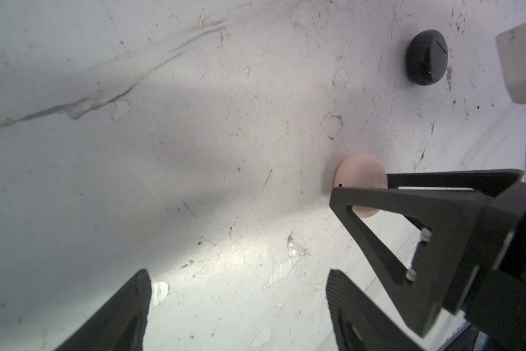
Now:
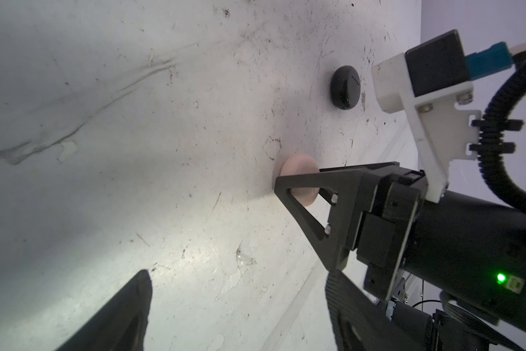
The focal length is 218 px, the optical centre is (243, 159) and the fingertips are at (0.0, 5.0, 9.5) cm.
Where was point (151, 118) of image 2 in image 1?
[201, 83]
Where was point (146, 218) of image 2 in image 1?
[193, 187]
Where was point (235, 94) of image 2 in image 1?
[290, 61]
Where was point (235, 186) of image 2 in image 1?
[288, 164]
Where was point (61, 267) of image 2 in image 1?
[113, 226]
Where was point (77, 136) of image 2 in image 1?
[130, 96]
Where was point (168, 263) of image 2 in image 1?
[214, 239]
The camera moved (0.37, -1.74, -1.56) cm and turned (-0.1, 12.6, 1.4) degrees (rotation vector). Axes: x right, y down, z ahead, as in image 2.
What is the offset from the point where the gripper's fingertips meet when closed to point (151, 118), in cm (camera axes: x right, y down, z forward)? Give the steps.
In image 1: (201, 83)
Lens distortion: small
With the camera's turn undone = (201, 83) rotated by (0.1, -12.6, -1.4) degrees = (146, 79)
Parallax in y = 79 - 118 = -39 px
Pixels from centre = 79 - 159 = -80 px
Depth = (focal length × move down - pixels from centre × move ahead) / parallax = (218 × (-1.74) - (-80) × (-1.56)) / (-39) = (-379.32 - 124.8) / (-39) = -504.12 / (-39) = 12.9 cm
Right of the camera ≈ -5.4 cm
Down from the camera ≈ -2.2 cm
Offset = (right, down, depth) - fingertips = (-5.4, -2.2, 12.9) - (0.0, 5.0, 9.5) = (-5.4, -7.2, 3.4) cm
Between the fingers? no
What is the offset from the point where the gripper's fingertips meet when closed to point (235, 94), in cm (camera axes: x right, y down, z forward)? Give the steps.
In image 1: (290, 61)
Lens distortion: small
With the camera's turn undone = (290, 61) rotated by (0.1, -12.6, -1.4) degrees = (239, 62)
Parallax in y = 62 - 94 = -32 px
Pixels from centre = 62 - 159 = -97 px
Depth = (focal length × move down - pixels from centre × move ahead) / parallax = (218 × (-1.74) - (-97) × (-1.56)) / (-32) = (-379.32 - 151.32) / (-32) = -530.64 / (-32) = 16.6 cm
Right of the camera ≈ -0.6 cm
Down from the camera ≈ -4.6 cm
Offset = (right, down, depth) - fingertips = (-0.6, -4.6, 16.6) - (0.0, 5.0, 9.5) = (-0.6, -9.6, 7.1) cm
Between the fingers? no
